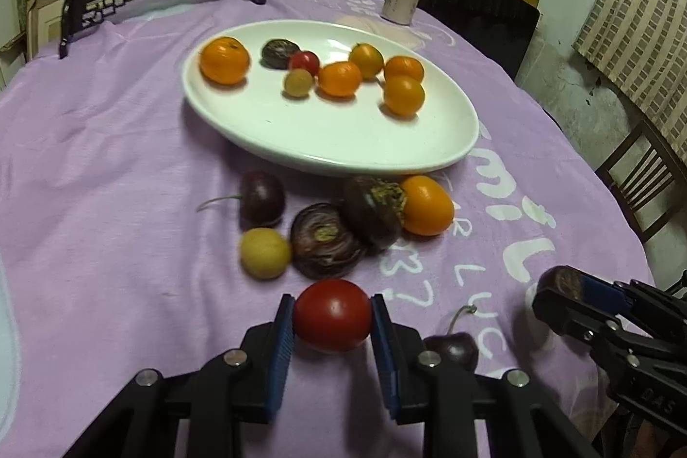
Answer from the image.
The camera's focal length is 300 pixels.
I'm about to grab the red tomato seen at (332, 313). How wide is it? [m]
0.029 meters
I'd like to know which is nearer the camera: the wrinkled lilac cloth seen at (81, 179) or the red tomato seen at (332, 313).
the red tomato
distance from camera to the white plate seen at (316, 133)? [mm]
209 millimeters
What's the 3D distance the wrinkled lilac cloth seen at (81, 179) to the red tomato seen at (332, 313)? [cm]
18.7 centimeters
